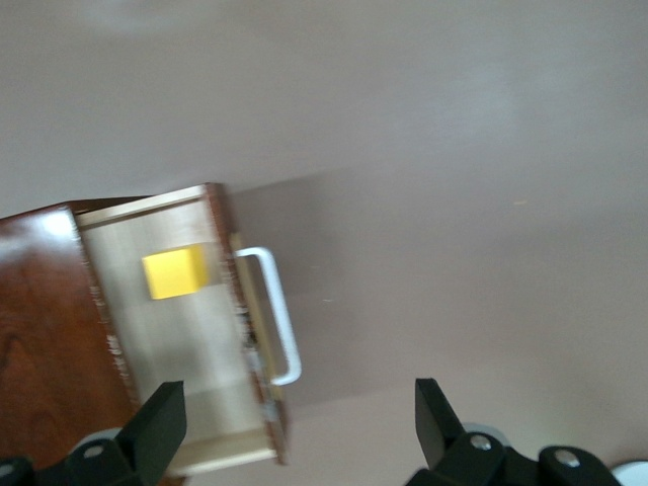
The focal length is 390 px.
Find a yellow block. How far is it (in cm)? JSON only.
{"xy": [176, 272], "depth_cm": 42.9}
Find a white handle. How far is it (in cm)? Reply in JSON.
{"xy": [268, 267], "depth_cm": 46.4}
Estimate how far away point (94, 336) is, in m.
0.39
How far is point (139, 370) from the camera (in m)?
0.46
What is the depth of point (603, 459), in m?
0.63
